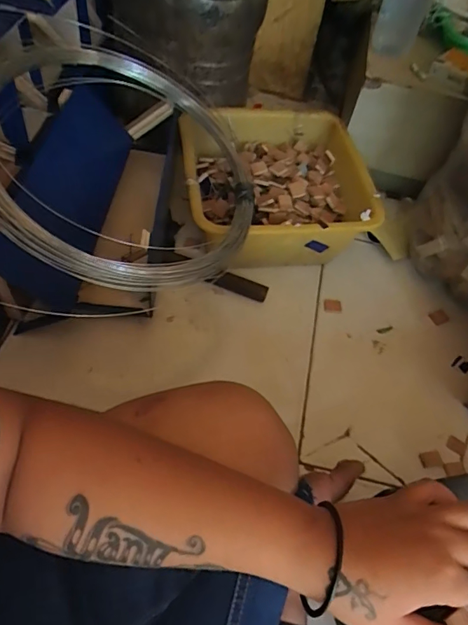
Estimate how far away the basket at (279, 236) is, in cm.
69.3
